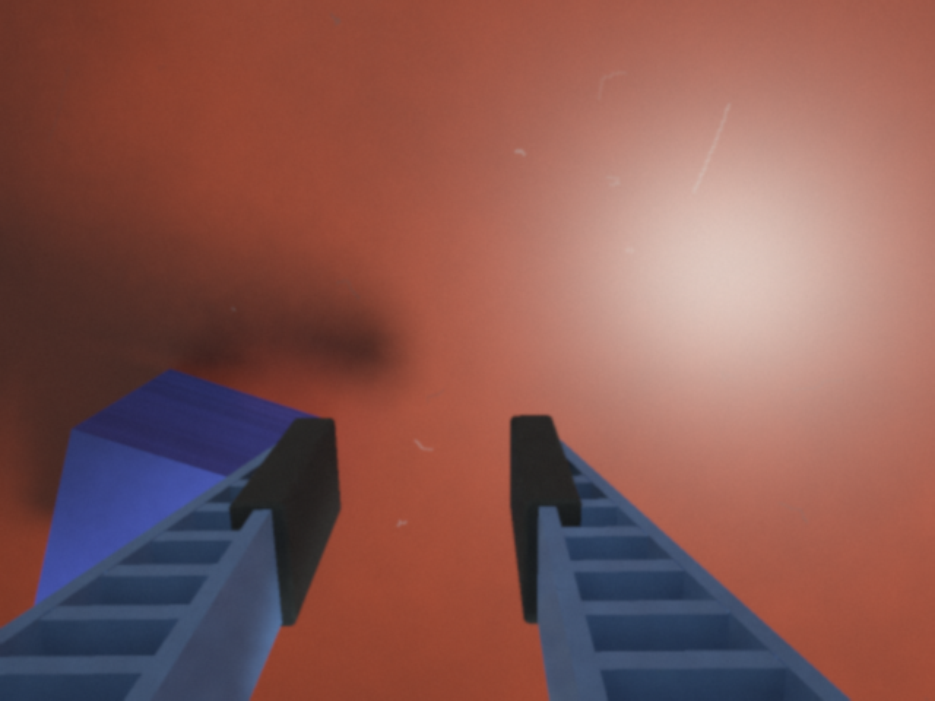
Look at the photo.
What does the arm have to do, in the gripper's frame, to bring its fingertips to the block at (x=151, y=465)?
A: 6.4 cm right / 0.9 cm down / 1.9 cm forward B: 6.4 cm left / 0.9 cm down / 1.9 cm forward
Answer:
B: 6.4 cm left / 0.9 cm down / 1.9 cm forward
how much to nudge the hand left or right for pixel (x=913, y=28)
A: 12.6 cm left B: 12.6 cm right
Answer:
B: 12.6 cm right
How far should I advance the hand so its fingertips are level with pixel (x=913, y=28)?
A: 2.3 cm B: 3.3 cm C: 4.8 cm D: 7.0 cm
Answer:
D: 7.0 cm
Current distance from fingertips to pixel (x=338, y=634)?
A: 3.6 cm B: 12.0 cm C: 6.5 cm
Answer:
B: 12.0 cm
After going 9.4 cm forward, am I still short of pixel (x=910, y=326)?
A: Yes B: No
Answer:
B: No
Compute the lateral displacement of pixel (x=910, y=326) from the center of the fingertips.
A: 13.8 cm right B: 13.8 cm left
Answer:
A: 13.8 cm right
